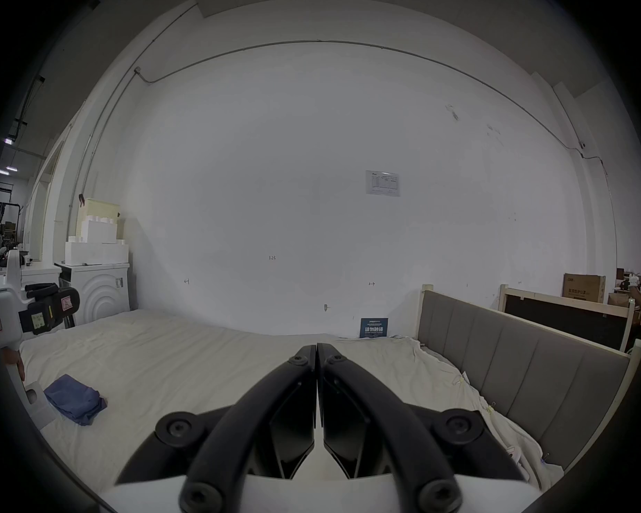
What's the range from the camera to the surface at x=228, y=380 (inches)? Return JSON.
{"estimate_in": 22.7}

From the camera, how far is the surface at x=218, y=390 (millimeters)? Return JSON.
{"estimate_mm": 502}

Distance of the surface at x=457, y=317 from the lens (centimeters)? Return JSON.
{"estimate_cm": 68.2}

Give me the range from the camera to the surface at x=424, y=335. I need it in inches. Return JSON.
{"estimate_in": 36.6}

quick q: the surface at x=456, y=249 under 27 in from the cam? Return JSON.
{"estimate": false}

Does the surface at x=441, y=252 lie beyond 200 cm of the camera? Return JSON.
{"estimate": false}

